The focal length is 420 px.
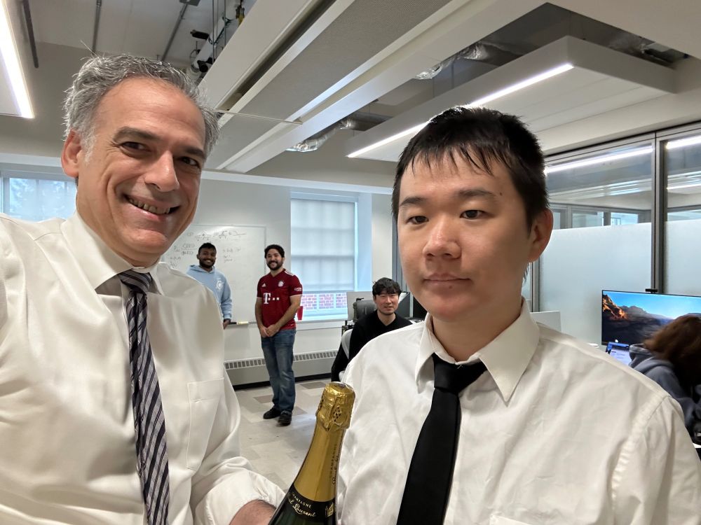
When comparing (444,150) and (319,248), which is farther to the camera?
(319,248)

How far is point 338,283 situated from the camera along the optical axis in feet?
24.7

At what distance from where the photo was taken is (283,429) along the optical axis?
4.38 metres

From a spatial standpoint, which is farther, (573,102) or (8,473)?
(573,102)

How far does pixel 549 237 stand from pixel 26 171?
645 cm

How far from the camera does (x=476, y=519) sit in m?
0.72

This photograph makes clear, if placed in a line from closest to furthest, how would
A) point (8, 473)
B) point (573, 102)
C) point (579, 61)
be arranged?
point (8, 473) → point (579, 61) → point (573, 102)

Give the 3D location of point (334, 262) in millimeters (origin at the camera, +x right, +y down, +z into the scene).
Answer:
(-290, 6, 7473)

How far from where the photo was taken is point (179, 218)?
952 millimetres

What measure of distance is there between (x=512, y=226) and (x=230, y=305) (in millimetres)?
4987

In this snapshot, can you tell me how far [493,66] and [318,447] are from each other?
4807 mm

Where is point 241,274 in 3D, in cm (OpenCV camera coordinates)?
(-161, 18, 627)

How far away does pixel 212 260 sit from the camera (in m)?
5.13

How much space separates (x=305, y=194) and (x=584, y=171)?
417 cm

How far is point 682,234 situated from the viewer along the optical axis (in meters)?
3.62

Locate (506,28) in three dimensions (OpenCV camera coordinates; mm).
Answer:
(1336, -2008, 3639)

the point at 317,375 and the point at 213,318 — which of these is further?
the point at 317,375

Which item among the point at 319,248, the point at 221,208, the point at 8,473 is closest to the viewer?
the point at 8,473

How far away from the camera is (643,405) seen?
2.36ft

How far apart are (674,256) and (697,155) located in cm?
86

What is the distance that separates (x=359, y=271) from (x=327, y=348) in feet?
5.08

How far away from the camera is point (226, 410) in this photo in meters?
1.08

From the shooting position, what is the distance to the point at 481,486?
75 centimetres
